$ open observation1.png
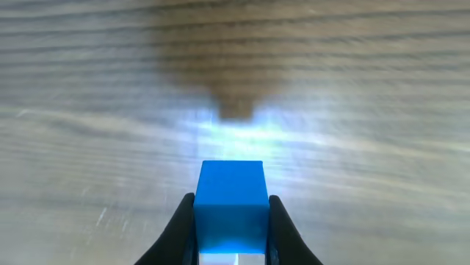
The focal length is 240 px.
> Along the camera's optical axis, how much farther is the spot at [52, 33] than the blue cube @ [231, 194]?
approx. 42 mm
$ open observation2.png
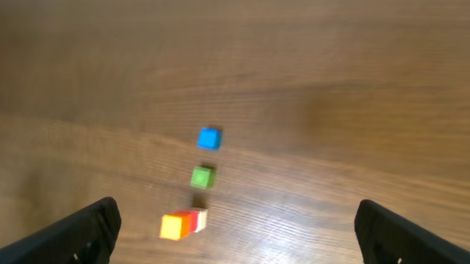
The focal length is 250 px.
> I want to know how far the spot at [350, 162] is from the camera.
approx. 335 mm
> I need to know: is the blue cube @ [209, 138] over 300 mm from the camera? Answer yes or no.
yes
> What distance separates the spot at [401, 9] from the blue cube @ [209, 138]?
approx. 335 mm
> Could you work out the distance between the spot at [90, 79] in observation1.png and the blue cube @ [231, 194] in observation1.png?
approx. 110 mm
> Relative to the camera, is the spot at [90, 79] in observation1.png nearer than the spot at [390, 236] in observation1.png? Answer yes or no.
yes
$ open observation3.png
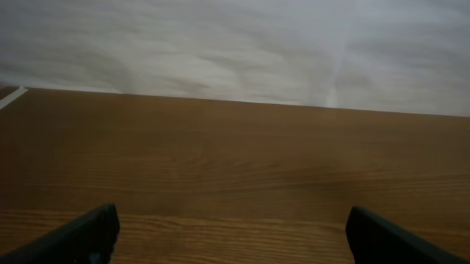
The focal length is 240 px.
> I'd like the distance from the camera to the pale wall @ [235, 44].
approx. 567 mm
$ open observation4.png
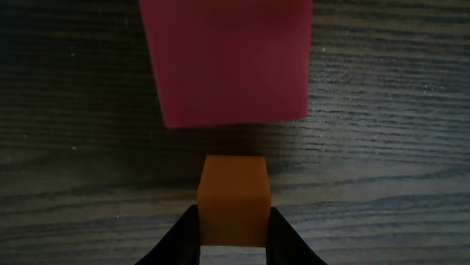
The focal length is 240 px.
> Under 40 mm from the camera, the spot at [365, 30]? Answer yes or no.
no
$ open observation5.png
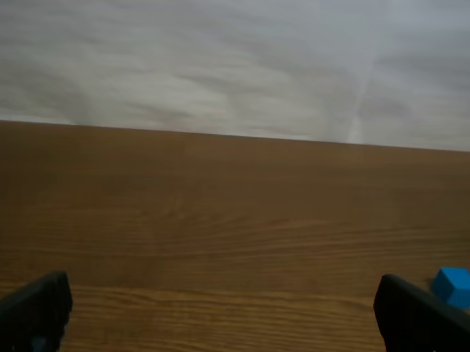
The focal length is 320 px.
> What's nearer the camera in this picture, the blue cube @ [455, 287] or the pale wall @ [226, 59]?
the blue cube
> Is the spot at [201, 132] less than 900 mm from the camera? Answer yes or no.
yes
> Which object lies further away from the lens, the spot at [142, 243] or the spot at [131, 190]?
the spot at [131, 190]
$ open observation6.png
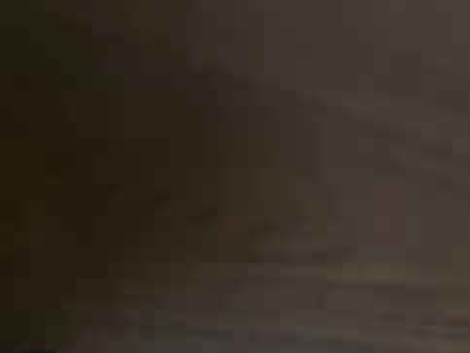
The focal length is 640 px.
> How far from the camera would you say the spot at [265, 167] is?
approx. 399 mm
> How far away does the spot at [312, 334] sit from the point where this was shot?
approx. 366 mm
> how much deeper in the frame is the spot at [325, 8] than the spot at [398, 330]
approx. 76 mm
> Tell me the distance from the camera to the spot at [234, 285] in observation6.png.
approx. 372 mm
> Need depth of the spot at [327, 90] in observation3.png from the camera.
approx. 621 mm
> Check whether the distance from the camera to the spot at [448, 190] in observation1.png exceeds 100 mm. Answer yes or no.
yes
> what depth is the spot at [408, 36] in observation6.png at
approx. 446 mm
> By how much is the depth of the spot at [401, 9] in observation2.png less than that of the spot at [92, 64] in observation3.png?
234 mm
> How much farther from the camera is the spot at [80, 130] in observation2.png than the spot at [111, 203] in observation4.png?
362 mm
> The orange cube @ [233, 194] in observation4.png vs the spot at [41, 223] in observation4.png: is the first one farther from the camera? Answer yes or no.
no
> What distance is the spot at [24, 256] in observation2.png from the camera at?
approx. 61 mm
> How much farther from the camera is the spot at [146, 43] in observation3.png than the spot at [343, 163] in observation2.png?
229 mm
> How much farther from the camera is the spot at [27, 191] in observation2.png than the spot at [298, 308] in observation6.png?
117 mm
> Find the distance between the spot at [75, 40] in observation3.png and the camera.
approx. 560 mm
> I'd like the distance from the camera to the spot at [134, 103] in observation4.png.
approx. 96 mm
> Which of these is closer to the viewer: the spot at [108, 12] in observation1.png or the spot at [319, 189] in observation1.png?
the spot at [108, 12] in observation1.png
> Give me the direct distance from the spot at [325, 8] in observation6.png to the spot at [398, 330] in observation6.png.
approx. 227 mm
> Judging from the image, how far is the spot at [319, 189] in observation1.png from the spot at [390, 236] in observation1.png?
approx. 76 mm
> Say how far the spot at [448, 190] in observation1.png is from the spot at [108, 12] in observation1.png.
approx. 236 mm
